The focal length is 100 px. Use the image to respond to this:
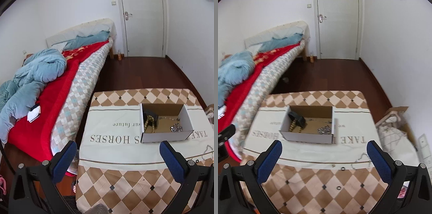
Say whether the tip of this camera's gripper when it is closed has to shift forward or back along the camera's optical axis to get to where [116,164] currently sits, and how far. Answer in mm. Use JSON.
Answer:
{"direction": "forward", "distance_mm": 151}

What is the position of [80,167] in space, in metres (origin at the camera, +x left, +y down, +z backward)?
(0.096, 0.203, -0.291)

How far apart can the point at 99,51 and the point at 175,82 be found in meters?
1.129

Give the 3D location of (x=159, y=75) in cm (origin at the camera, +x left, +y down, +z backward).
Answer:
(-79.7, -51.0, -136.2)

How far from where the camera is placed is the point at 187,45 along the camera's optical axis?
910 mm

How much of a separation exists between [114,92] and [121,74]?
1070mm

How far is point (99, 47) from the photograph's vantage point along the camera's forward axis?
1163 mm

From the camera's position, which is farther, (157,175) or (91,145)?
(91,145)

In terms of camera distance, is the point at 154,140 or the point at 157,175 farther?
the point at 154,140

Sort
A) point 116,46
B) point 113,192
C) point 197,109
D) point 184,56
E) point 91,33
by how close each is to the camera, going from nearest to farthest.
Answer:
point 113,192
point 197,109
point 184,56
point 91,33
point 116,46

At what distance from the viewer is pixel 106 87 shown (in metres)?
1.322

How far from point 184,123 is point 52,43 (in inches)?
105.38

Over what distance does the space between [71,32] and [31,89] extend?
6.005 feet

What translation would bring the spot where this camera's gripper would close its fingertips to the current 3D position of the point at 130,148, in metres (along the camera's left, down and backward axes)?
(-0.063, 0.097, -0.182)

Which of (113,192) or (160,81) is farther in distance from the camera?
(160,81)

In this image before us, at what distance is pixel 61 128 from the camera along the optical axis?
15.67 inches

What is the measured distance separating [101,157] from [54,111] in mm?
299

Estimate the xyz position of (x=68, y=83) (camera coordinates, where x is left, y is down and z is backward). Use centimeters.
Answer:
(23.9, -14.7, -58.5)

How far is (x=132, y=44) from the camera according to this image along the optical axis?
1.788 meters

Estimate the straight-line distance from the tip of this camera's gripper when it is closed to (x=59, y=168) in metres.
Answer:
0.083

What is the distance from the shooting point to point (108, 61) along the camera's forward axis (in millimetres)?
1953

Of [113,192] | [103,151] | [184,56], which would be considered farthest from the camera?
[184,56]

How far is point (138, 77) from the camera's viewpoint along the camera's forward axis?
4.483 feet

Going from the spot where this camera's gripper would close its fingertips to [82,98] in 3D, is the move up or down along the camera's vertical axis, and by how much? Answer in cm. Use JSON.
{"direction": "up", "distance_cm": 8.8}

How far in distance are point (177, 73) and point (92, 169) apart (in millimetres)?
1787

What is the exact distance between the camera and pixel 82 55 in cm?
100.6

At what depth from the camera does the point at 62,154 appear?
0.081m
